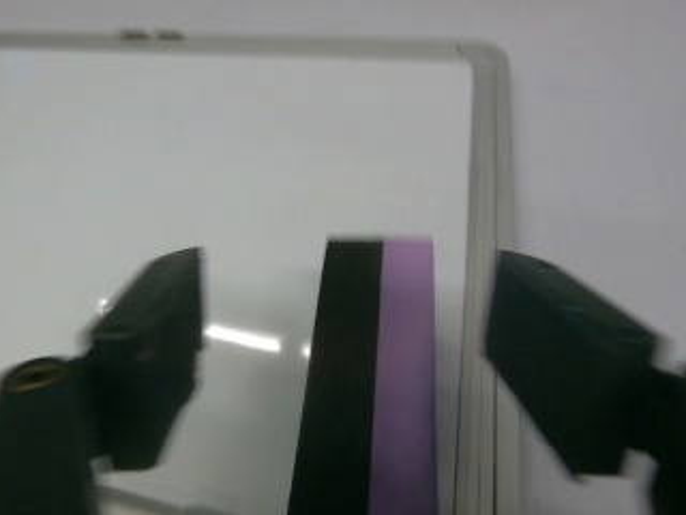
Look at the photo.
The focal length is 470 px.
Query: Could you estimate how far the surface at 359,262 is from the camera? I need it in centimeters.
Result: I'd estimate 12.4 cm.
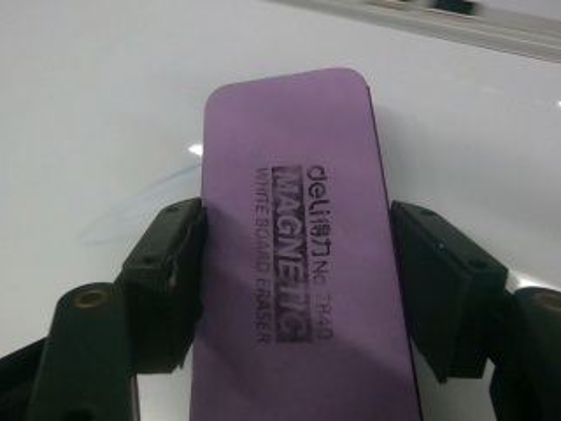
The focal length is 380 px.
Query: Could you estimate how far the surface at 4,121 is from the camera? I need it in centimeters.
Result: I'd estimate 16.9 cm.
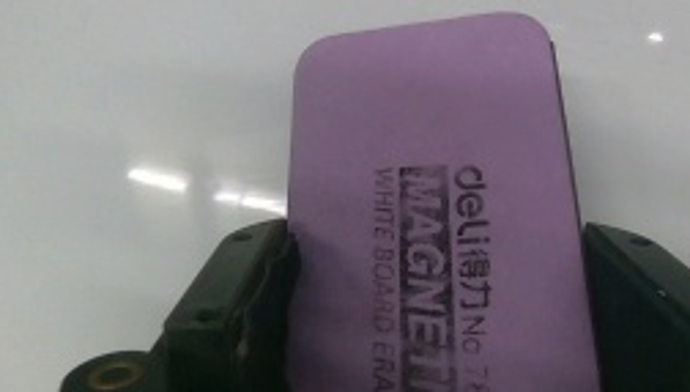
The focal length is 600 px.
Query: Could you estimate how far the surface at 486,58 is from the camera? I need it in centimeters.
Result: I'd estimate 9.8 cm.
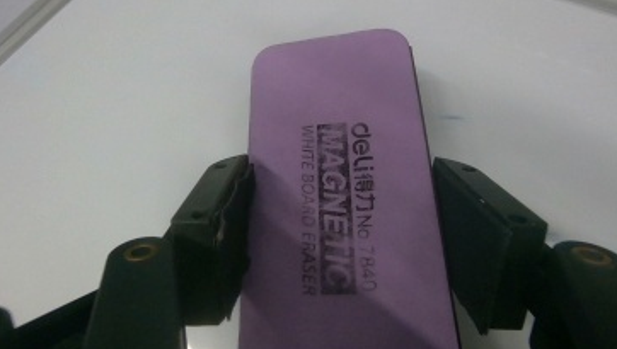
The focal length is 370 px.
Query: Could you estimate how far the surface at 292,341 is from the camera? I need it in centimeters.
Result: I'd estimate 7.8 cm.
